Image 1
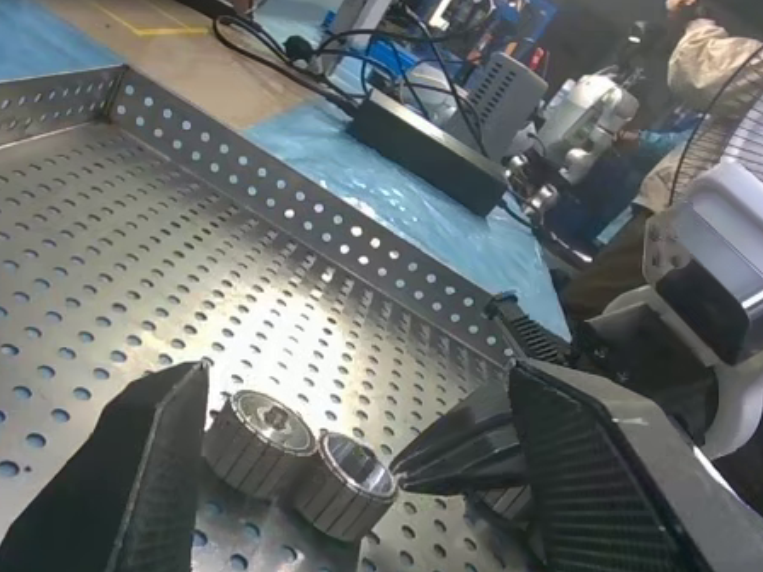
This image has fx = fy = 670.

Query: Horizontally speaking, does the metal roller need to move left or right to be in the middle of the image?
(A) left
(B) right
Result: (B)
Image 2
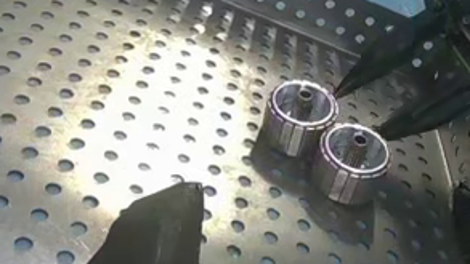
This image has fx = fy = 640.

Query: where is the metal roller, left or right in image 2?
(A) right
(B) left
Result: (A)
